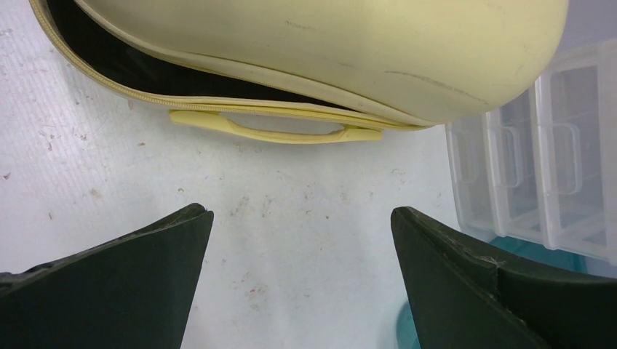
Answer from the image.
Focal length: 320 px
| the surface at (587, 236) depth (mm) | 359 |
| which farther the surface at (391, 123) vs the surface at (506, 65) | surface at (391, 123) |
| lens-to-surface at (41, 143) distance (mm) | 296 |
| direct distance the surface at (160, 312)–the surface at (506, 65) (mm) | 264 |
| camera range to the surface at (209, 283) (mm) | 366 |
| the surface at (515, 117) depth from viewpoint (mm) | 396 |
